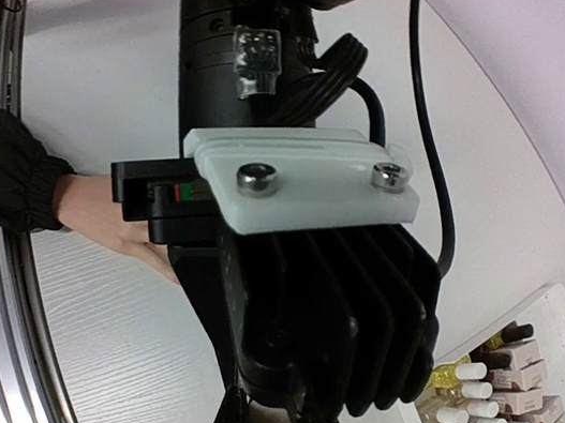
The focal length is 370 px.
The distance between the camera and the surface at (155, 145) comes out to 39 centimeters.
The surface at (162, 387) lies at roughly 30 centimeters from the camera.
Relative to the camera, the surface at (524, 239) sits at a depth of 43 centimeters.
